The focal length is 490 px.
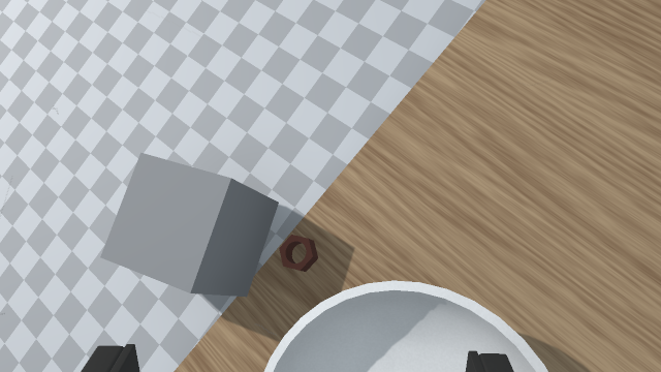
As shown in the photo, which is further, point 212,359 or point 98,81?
point 98,81

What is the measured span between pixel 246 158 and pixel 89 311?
0.10 metres

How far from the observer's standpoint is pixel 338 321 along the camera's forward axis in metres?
0.17

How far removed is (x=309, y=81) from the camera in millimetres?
220

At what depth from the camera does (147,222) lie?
0.18m

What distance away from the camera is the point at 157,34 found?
0.836 ft

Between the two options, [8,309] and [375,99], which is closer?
[375,99]

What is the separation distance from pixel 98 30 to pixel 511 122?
0.723ft

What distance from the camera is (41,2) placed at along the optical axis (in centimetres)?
28.9

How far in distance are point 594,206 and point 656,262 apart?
0.03 m

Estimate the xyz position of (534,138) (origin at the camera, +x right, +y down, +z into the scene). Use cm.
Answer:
(7.5, -1.7, 18.2)

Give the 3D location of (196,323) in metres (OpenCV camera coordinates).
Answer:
(-0.057, 0.058, 0.209)

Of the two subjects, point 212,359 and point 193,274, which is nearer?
point 193,274

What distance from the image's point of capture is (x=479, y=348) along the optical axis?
0.16 metres

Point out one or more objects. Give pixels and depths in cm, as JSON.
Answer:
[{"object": "block", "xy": [190, 228], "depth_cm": 17.0}, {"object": "nut", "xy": [289, 248], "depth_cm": 19.7}]

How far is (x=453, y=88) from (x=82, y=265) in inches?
7.40

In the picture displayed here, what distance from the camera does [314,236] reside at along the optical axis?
199 millimetres

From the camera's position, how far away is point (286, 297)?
0.20 metres
